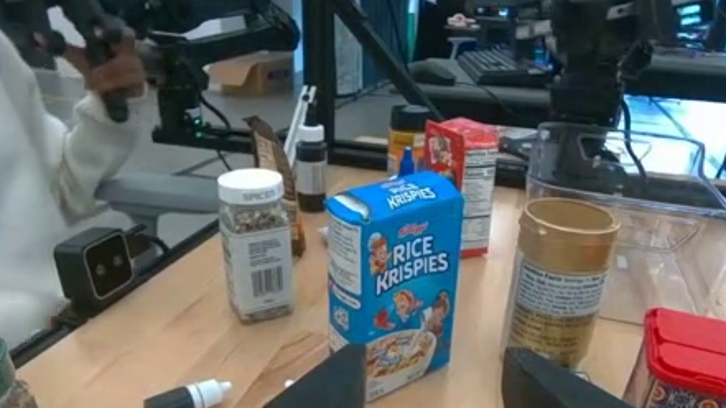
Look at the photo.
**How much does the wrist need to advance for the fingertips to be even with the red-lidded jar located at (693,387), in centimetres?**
Approx. 11.2cm.

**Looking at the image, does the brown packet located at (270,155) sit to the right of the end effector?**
nope

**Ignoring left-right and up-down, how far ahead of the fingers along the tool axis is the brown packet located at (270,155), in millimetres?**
Still 380mm.

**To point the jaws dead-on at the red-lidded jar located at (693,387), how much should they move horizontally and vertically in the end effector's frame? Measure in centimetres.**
Move 12.5cm to the right and 7.8cm down.

